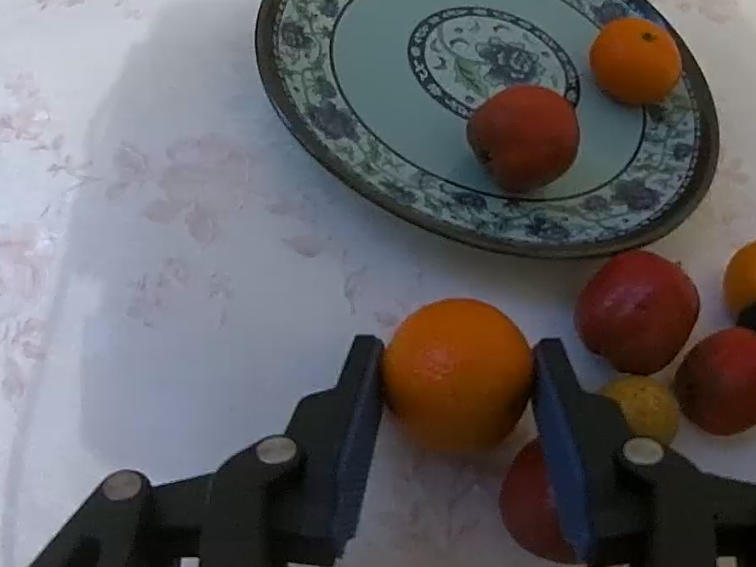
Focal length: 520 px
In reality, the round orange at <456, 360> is 3.2cm wide.
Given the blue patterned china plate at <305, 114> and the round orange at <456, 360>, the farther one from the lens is the blue patterned china plate.
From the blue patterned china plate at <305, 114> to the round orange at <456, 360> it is 8.5cm.
